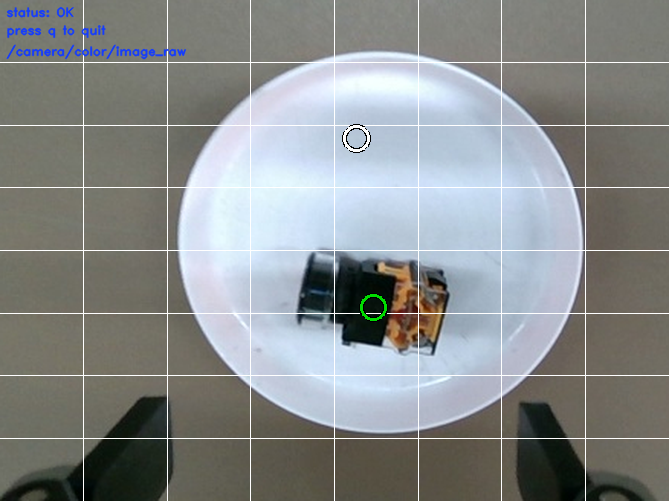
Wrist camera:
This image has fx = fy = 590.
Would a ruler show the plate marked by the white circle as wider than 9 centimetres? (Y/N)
Y
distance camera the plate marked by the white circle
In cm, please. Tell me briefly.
Estimated at 27.5 centimetres.
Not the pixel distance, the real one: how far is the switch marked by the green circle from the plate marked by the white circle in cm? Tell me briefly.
Around 7.8 centimetres.
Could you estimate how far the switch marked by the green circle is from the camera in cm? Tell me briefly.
The camera is 26.7 centimetres from the switch marked by the green circle.
